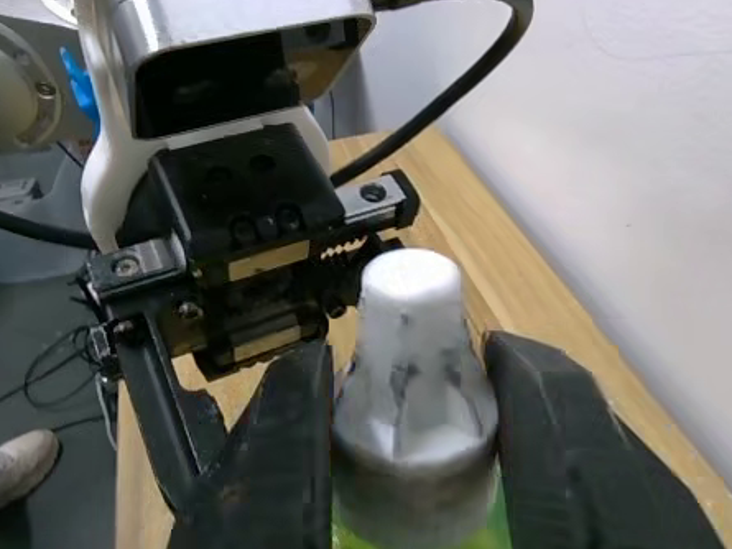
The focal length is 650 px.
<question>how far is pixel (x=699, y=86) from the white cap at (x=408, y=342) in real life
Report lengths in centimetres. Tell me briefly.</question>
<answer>30.0 centimeters</answer>
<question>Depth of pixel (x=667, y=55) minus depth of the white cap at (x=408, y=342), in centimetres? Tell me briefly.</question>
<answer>Estimated 25.3 centimeters.</answer>
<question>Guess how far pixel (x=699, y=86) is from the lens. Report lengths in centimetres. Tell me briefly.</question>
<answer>31.8 centimeters.</answer>
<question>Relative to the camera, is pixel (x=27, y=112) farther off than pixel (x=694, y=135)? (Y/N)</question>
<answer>N</answer>
